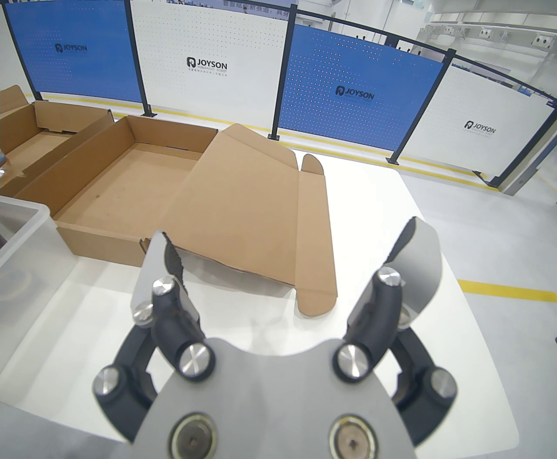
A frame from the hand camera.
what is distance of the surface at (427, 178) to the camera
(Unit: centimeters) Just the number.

228.0

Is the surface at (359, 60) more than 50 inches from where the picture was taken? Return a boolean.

True

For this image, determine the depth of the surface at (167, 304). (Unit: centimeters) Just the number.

7.5

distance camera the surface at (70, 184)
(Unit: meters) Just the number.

0.340

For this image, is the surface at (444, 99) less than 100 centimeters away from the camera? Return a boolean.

False

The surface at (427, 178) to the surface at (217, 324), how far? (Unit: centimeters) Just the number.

273.8

